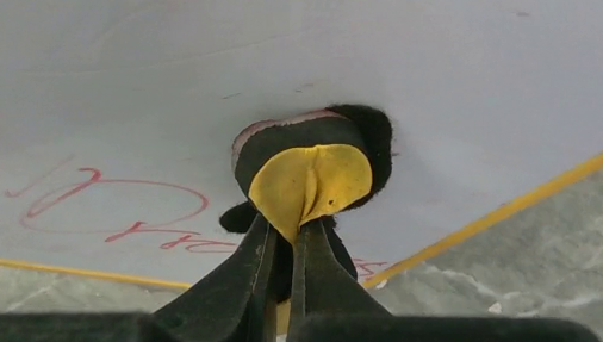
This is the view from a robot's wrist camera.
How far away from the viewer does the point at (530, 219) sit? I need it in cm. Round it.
Looks like 32 cm.
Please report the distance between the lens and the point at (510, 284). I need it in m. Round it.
The depth is 0.32 m.
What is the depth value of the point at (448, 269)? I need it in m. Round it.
Around 0.32 m.
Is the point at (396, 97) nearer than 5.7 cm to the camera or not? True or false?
false
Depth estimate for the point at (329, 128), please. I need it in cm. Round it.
14 cm or so.
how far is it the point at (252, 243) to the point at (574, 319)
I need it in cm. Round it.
Approximately 29 cm.
